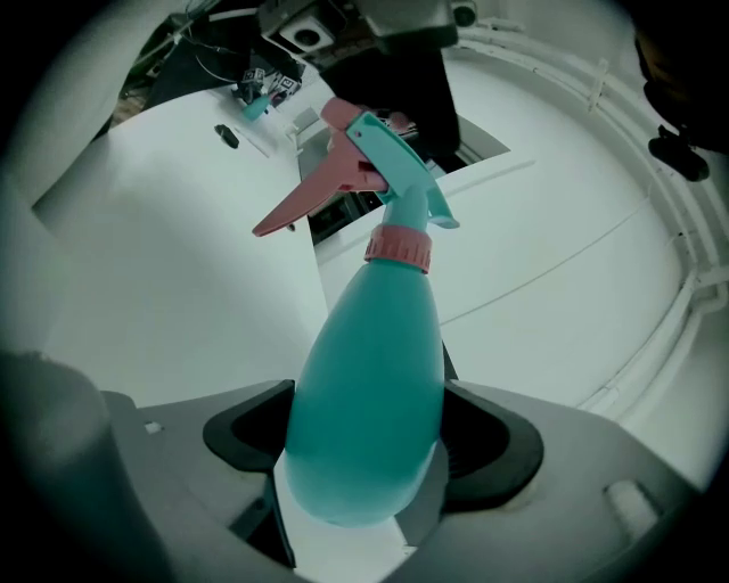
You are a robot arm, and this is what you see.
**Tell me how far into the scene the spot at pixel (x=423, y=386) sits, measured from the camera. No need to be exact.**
7cm

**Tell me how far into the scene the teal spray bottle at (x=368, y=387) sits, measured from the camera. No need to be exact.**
7cm

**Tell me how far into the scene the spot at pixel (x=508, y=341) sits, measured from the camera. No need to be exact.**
46cm

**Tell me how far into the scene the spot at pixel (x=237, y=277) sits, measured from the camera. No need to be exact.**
28cm

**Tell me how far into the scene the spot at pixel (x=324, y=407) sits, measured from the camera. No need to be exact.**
7cm

